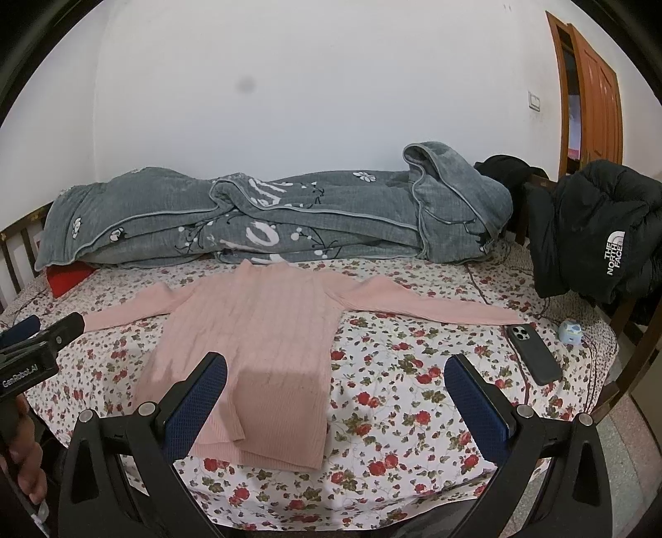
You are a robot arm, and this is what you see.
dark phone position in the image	(x=533, y=351)
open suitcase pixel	No open suitcase in view.
